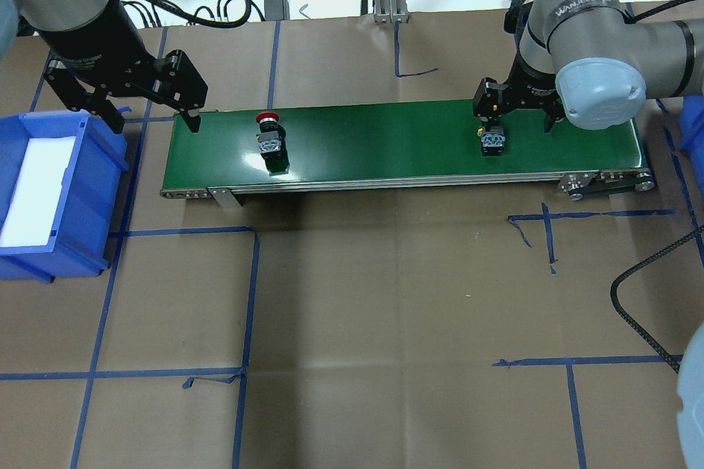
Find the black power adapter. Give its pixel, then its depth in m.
(277, 7), 1.209 m
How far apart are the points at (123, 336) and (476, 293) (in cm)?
56.6
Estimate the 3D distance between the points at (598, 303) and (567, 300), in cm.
4.8
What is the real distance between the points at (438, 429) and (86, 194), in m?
0.666
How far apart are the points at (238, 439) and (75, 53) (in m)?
0.549
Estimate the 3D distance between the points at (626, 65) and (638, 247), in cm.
44.3
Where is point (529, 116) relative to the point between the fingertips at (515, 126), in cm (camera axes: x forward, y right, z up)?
5.8, 3.8, 2.8
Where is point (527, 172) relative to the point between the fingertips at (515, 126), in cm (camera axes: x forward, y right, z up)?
2.4, 2.5, -6.9
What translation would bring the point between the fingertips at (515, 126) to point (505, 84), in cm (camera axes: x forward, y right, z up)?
-9.0, -3.6, 4.0
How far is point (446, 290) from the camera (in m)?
0.829
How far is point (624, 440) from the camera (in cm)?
73.0
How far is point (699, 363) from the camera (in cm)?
25.9
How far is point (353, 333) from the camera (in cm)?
80.9
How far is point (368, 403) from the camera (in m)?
0.768
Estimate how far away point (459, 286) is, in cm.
83.3
